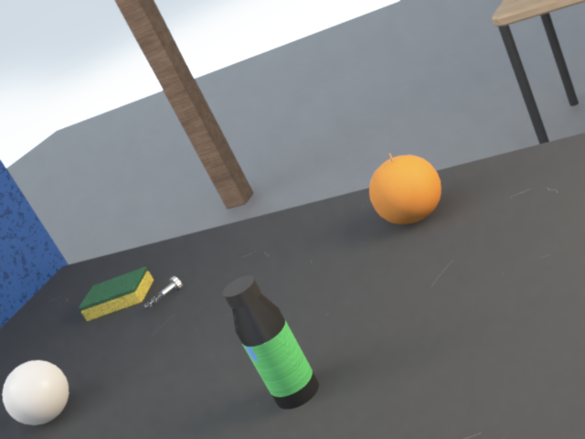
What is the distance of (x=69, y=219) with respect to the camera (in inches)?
162.25

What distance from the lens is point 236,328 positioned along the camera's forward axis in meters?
0.684

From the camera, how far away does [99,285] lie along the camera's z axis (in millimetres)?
1116

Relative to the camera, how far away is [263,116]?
13.805ft

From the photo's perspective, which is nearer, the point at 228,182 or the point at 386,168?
the point at 386,168

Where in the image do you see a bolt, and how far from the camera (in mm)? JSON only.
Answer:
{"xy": [164, 292], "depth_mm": 1028}

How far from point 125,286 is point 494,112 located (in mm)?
2064

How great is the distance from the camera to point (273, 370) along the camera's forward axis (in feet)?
2.254

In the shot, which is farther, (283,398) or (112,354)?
(112,354)

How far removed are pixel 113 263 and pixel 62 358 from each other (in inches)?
9.94

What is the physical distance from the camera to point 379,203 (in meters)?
0.889

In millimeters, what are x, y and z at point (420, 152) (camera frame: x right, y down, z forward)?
(451, -238, 2823)

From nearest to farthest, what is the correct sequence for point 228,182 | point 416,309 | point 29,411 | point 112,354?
point 416,309 < point 29,411 < point 112,354 < point 228,182

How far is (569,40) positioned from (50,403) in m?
2.810

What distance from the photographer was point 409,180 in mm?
870

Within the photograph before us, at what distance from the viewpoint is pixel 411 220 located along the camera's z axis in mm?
891

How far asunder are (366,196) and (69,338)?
438 millimetres

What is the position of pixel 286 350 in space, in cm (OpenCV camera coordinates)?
(-0.5, 11.3, 68.5)

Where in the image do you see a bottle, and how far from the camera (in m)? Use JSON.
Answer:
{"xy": [271, 344], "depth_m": 0.677}
